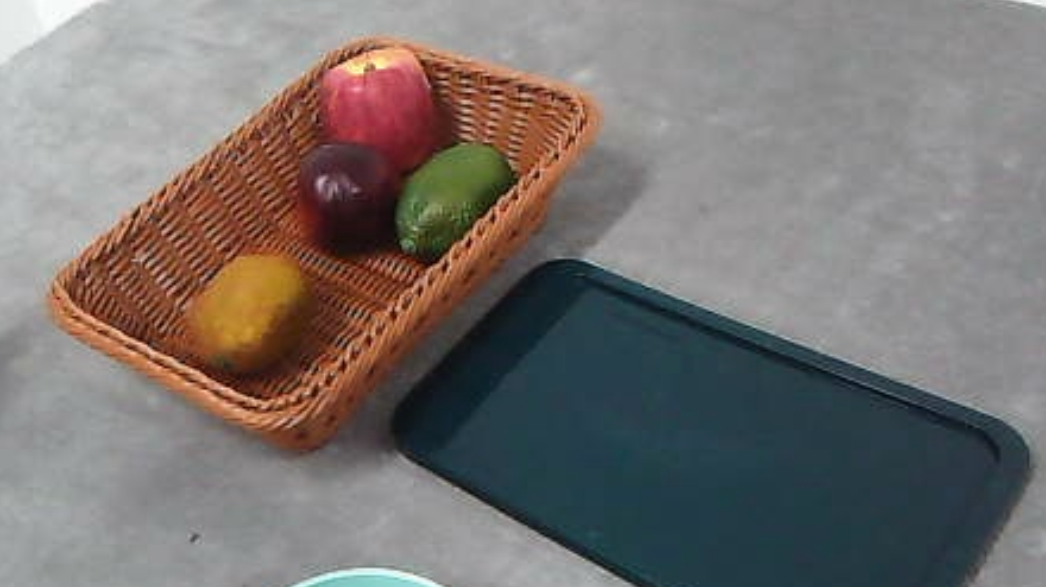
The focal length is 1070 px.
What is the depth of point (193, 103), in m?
0.779
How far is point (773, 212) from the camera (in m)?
0.617
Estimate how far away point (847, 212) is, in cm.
60.8
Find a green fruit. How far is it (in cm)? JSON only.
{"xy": [462, 177], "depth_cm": 58.3}
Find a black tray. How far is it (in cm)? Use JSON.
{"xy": [811, 502], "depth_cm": 48.7}
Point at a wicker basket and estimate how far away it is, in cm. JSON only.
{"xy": [120, 295], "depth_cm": 59.8}
